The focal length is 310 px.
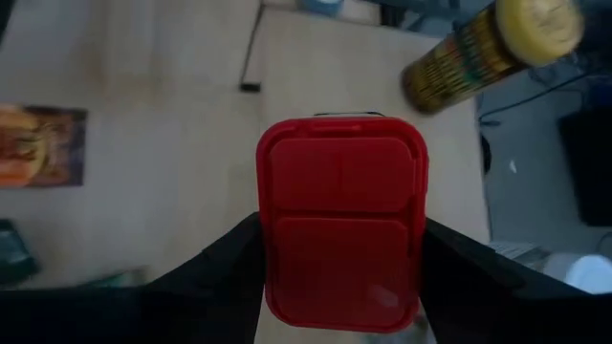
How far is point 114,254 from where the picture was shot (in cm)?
30.4

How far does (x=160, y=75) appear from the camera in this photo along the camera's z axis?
0.345 m

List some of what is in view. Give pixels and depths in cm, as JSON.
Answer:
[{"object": "tin", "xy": [341, 222], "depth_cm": 8.6}, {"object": "jar", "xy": [478, 48], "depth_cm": 18.5}]

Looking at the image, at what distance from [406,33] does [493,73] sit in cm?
11.3

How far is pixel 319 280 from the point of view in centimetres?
9.1

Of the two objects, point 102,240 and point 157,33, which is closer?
point 102,240

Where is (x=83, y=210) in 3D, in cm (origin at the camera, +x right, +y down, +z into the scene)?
(-22.0, 3.6, 30.2)

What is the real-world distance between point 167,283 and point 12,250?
0.978ft

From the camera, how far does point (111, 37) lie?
1.101 feet

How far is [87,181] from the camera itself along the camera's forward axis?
30.8cm

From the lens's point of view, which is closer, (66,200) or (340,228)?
(340,228)

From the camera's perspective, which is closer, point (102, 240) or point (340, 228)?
point (340, 228)

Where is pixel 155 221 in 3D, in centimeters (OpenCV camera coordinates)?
(-15.8, 4.9, 32.1)

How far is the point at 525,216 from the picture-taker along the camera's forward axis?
1444 mm

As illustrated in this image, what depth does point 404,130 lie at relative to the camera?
0.081 metres

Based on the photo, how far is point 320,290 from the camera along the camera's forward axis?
92 millimetres

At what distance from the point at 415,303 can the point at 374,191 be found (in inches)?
1.42

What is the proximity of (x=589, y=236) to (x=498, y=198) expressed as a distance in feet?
1.907
